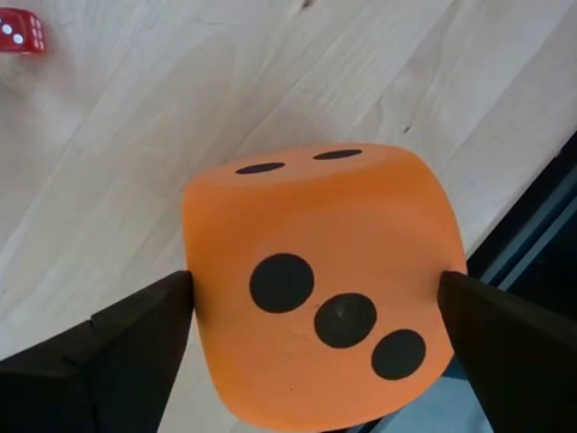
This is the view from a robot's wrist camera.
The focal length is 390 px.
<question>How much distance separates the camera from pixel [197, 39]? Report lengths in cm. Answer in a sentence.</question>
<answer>Pixel [197, 39] sits 14.8 cm from the camera.</answer>
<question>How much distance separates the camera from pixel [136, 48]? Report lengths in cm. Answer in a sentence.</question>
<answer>Pixel [136, 48] sits 14.4 cm from the camera.</answer>
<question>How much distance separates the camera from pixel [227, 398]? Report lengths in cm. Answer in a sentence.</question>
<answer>Pixel [227, 398] sits 10.5 cm from the camera.</answer>
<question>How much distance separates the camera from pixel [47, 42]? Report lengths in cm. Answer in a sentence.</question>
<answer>Pixel [47, 42] sits 13.7 cm from the camera.</answer>
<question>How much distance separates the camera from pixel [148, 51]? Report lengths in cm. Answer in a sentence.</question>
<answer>Pixel [148, 51] sits 14.6 cm from the camera.</answer>
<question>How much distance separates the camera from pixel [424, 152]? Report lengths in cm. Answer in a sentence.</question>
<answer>Pixel [424, 152] sits 18.6 cm from the camera.</answer>
